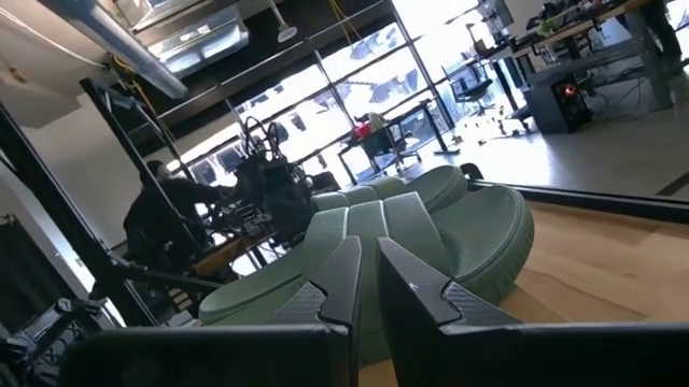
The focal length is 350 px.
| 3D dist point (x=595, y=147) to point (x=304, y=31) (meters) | 3.45 |
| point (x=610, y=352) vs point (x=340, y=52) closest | point (x=610, y=352) |
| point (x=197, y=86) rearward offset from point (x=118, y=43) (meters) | 1.44 |
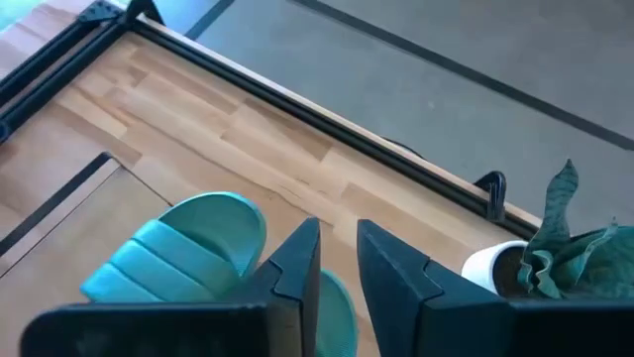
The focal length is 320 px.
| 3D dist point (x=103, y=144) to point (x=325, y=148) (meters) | 0.37 |
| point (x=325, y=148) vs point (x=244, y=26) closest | point (x=325, y=148) |
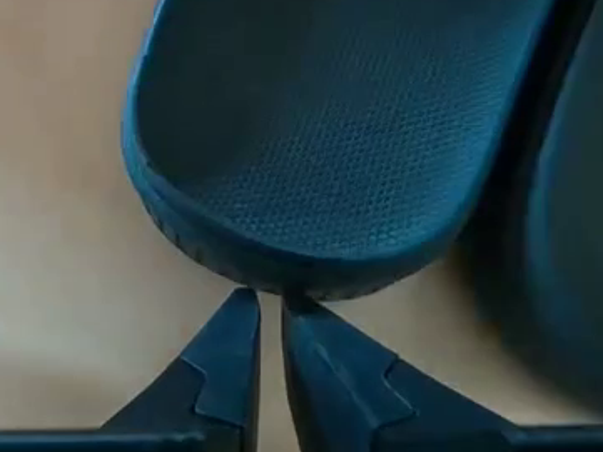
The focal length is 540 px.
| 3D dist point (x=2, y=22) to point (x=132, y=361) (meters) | 0.09 |
